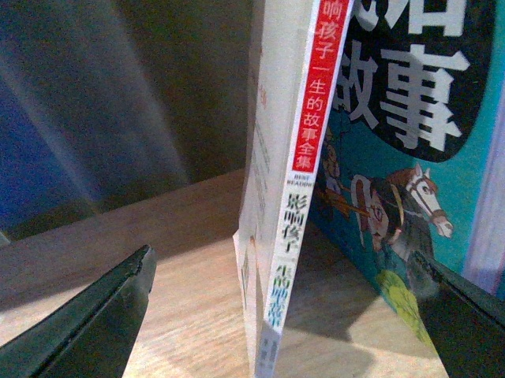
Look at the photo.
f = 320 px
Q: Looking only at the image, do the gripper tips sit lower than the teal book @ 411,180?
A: yes
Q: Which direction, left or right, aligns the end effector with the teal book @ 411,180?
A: right
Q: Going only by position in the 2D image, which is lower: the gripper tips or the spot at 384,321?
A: the spot at 384,321
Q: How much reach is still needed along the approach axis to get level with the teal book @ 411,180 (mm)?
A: 43
